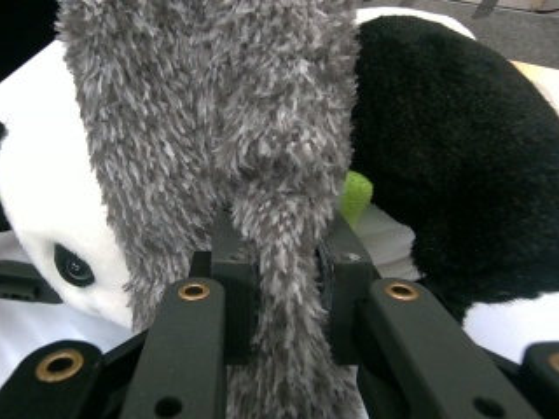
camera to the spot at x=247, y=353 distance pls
The camera is 3.1 in from the spot at x=247, y=353.
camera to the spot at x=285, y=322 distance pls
The camera is 3.1 in from the spot at x=285, y=322.
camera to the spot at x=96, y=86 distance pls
The camera is 3.5 in from the spot at x=96, y=86.
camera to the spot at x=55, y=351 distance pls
The camera is 2.2 in from the spot at x=55, y=351.
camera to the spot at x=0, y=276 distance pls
The camera is 7.8 in from the spot at x=0, y=276.
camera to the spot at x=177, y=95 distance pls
The camera is 3.7 in from the spot at x=177, y=95.
